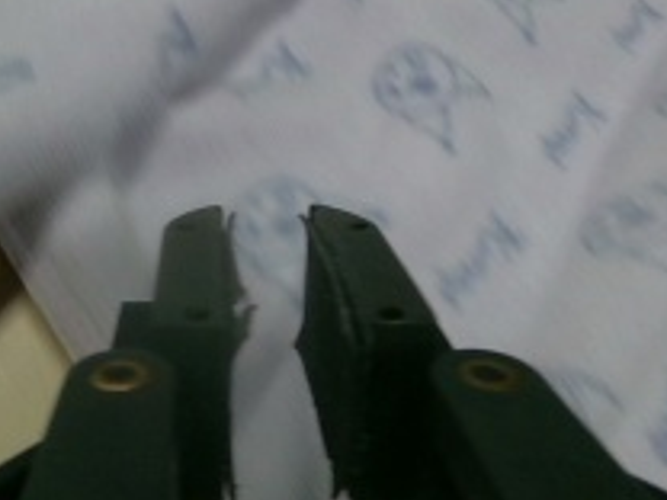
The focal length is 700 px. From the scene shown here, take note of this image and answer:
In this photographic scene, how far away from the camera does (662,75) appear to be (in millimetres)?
228

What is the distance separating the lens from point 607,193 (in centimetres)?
19.3

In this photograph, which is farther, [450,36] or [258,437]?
[450,36]

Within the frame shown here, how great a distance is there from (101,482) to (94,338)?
2.16 inches

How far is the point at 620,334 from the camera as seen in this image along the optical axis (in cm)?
16.6

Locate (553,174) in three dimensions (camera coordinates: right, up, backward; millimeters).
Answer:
(55, 20, -191)

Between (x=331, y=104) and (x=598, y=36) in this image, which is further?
(x=598, y=36)

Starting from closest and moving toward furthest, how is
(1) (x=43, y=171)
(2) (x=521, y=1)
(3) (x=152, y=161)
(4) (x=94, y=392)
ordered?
(4) (x=94, y=392), (1) (x=43, y=171), (3) (x=152, y=161), (2) (x=521, y=1)

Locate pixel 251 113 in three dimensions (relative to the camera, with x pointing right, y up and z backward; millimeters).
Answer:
(-19, 32, -162)

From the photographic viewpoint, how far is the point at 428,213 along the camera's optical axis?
0.169m

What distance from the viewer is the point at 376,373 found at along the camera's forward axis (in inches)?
3.05

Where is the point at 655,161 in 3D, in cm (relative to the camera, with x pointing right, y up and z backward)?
(8.5, 2.4, -20.6)

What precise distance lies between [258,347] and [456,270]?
56 millimetres

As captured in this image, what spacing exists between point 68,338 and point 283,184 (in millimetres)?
65

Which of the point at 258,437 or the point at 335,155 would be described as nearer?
the point at 258,437

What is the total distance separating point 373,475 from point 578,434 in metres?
0.022

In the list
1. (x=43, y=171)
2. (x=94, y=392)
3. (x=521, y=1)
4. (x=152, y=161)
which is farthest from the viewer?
(x=521, y=1)

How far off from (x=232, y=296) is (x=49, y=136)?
0.050m

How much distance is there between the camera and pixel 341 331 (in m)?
0.082

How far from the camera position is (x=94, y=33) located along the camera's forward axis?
0.428 ft

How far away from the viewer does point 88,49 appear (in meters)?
0.126

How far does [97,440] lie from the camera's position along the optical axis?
59mm
